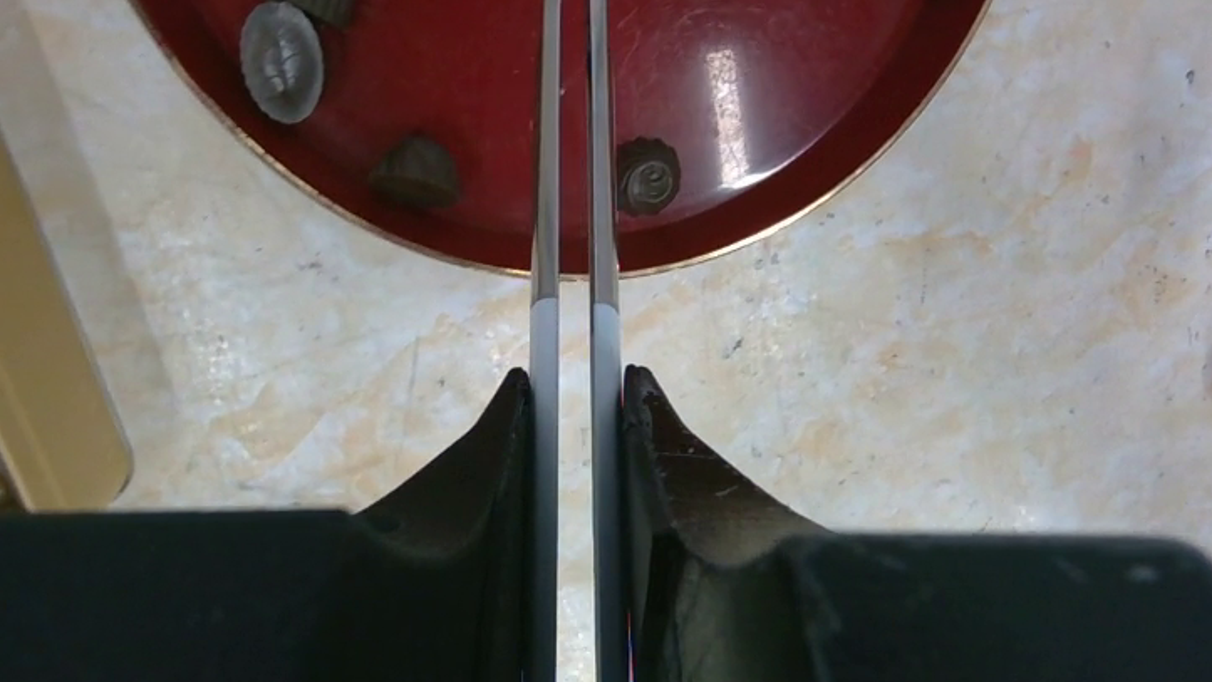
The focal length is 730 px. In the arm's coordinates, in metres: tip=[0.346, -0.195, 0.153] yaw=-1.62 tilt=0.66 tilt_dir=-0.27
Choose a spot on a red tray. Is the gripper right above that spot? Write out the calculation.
Red tray: pixel (790, 41)
Spot straight below the gripper: (529, 277)
Gap right in the image ≈ 0.099 m
Gap up in the image ≈ 0.082 m
Image right, in the arm's axes = (cos(yaw), sin(yaw)) = (cos(-1.62), sin(-1.62)) = (-0.049, -0.999)
Image up, in the arm's axes = (-sin(yaw), cos(yaw)) = (0.999, -0.049)
Move = gap right × image right + gap up × image up = 0.099 × (-0.049, -0.999) + 0.082 × (0.999, -0.049) = (0.077, -0.103) m
Goal = tip + move = (0.346, -0.195) + (0.077, -0.103) = (0.423, -0.298) m
Distance to move = √(0.077² + (-0.103)²) = 0.129 m
Lined up (within 0.02 m)? 0.129 ≥ 0.02, so no
